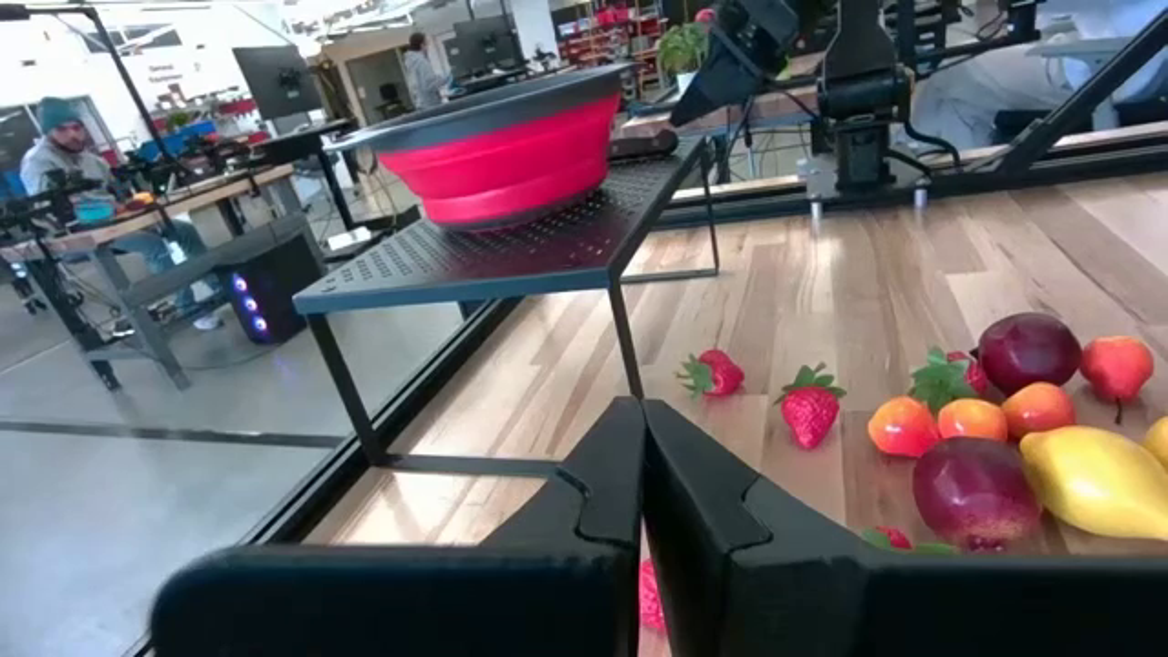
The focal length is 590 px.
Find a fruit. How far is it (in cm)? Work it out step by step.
Position in the image: (1097, 475)
Opposite edges: (1092, 532), (1096, 430)
Span in the image = √((1096 - 1092)² + (532 - 430)²) = 102 px
Real span ≈ 4.5 cm
Depth = focal length × real span / span in the image = 590 × 4.5 / 102 = 26.0 cm
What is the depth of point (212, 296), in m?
3.481
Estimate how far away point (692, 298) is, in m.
0.591
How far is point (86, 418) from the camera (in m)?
2.938
